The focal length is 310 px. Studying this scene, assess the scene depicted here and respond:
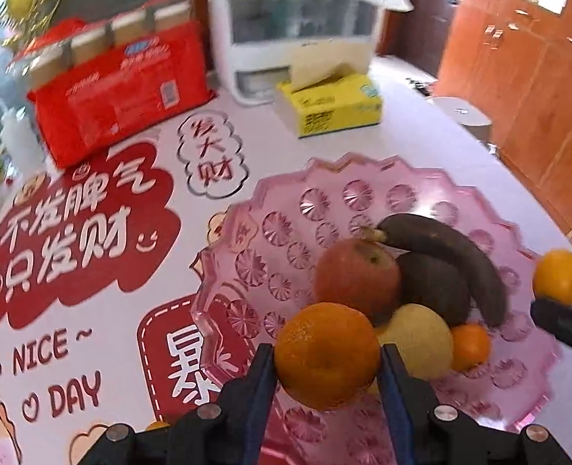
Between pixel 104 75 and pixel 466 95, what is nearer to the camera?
pixel 104 75

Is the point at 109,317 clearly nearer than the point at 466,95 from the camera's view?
Yes

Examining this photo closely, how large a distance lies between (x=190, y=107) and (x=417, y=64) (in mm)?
2819

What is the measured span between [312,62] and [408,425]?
42.5 centimetres

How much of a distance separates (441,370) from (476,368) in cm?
6.1

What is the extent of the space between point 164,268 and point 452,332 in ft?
0.859

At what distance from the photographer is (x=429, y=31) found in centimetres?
218.7

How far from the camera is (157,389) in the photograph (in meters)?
0.218

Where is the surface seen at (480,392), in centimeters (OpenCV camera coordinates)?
(14.0, 11.3, 17.4)

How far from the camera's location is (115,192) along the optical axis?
370mm

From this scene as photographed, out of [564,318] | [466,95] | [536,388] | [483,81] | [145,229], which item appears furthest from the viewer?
[466,95]

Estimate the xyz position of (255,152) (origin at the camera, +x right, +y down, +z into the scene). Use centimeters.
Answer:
(-4.1, -10.5, 40.3)

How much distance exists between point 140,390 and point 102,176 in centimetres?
31.3

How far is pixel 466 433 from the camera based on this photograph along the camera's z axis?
5.4cm

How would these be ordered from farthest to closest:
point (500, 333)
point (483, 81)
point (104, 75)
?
1. point (483, 81)
2. point (104, 75)
3. point (500, 333)

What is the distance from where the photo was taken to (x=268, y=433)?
14.1 centimetres

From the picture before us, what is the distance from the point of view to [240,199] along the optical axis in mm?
348

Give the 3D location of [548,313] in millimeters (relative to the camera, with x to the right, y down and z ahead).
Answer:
(126, 35, 108)

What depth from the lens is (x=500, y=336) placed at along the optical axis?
0.199 m

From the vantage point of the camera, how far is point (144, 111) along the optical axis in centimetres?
43.7

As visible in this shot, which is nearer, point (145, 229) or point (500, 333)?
point (500, 333)

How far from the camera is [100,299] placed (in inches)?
10.72

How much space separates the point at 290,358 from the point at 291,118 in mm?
372
